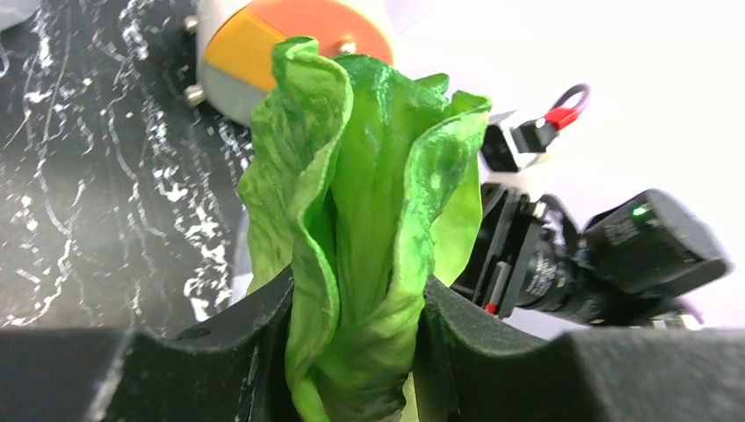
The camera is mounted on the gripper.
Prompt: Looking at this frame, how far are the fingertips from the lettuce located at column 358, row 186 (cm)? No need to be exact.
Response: Distance is 7 cm.

